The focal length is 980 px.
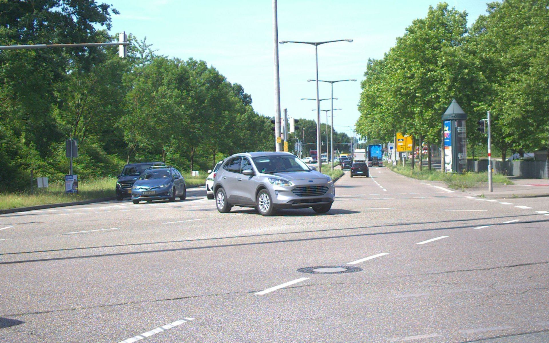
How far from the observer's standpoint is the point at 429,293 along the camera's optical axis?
1082cm

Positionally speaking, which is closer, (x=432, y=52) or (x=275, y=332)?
(x=275, y=332)

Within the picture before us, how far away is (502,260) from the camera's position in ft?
45.3

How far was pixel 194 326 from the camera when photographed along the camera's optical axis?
355 inches

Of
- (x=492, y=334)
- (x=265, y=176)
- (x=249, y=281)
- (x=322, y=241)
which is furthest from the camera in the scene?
(x=265, y=176)

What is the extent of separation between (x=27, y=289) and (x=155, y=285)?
5.06ft

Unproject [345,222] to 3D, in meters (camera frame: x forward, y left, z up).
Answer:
(22.03, -1.65, -1.22)

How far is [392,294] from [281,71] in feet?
79.7

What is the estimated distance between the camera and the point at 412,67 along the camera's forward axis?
7270cm

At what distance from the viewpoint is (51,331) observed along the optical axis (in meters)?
9.06

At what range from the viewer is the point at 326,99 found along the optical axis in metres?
70.1

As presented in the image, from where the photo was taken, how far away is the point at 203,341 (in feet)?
27.4

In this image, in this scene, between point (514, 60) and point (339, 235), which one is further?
point (514, 60)

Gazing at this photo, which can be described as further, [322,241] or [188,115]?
[188,115]

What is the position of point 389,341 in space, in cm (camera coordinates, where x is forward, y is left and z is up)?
(817, -97, -143)

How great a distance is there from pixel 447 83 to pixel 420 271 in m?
59.4

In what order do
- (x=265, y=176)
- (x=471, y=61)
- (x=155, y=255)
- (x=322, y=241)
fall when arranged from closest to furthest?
(x=155, y=255), (x=322, y=241), (x=265, y=176), (x=471, y=61)

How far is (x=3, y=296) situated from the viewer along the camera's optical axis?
37.3ft

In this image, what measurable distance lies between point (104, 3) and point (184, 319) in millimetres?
42732

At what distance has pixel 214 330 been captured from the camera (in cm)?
880

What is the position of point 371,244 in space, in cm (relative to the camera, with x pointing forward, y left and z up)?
(1657, -168, -129)

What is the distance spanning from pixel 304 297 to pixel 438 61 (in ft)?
207

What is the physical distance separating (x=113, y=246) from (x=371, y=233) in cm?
495
